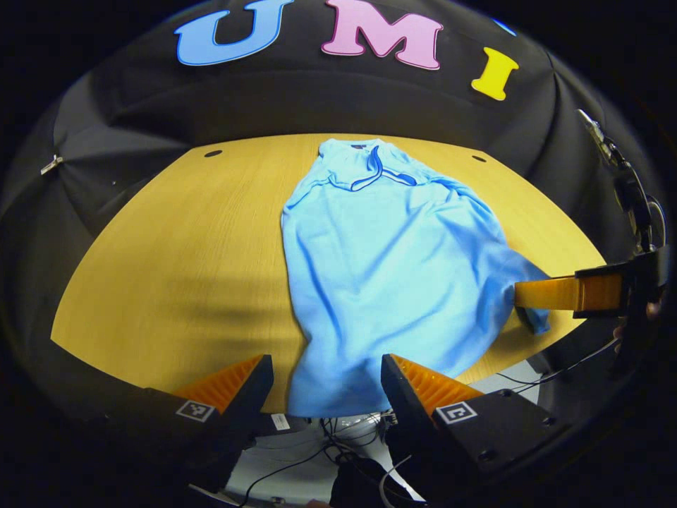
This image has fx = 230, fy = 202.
### If I'm looking through this camera, how far away is the wooden table at 182,254?
224 mm.

### Need depth of the spot at pixel 354,384 from the camera.
136 mm.

### The spot at pixel 264,329 closer than 90 mm to the lens? True or false?
False.

### From the camera's point of view, is the spot at pixel 434,256 or the spot at pixel 373,186 farther away?
The spot at pixel 373,186.

### What's the depth to the spot at pixel 453,288?
202 mm.

### Guess how far the spot at pixel 319,228 is from the lens.
255 mm.

### Need depth of the spot at pixel 156,197 from the camera.
330 mm.

